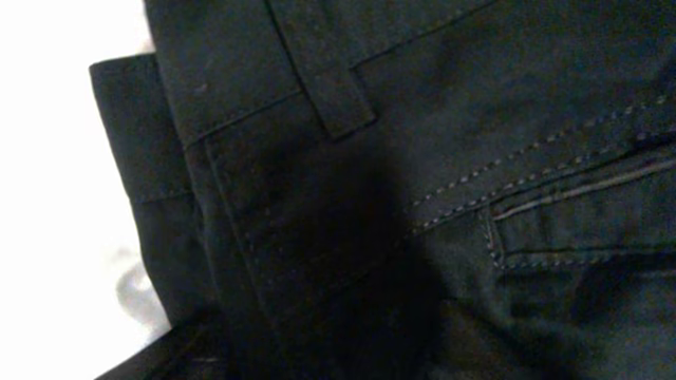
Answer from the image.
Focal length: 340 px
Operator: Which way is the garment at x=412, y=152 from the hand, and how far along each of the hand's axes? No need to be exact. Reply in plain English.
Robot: I'd say 19 millimetres to the right, 44 millimetres up and 9 millimetres forward.
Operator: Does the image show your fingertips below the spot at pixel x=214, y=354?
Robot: No.
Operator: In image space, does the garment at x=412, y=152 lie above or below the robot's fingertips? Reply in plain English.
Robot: In the shot, the garment at x=412, y=152 is above the robot's fingertips.
